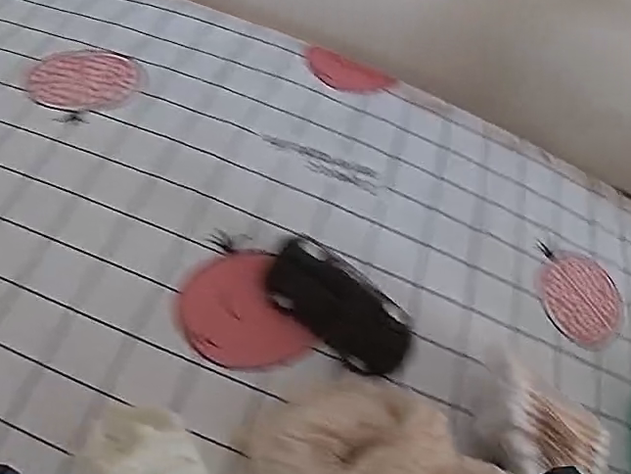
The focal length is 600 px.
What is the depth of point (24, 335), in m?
0.234
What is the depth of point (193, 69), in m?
0.349
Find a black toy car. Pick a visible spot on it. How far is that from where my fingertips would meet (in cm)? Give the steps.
Where the fingertips would meet: at (277, 456), depth ≈ 13.1 cm
Black toy car: at (338, 308), depth ≈ 25.1 cm
Forward = object depth - fingertip depth = 25.1 - 13.1 = 12.0 cm
Right of the fingertips ≈ 2.6 cm
Down from the fingertips ≈ -3.1 cm
Distance = √(forward² + right² + down²) = √(12.0² + 2.6² + (-3.1)²) = 12.7 cm
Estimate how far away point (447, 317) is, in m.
0.291
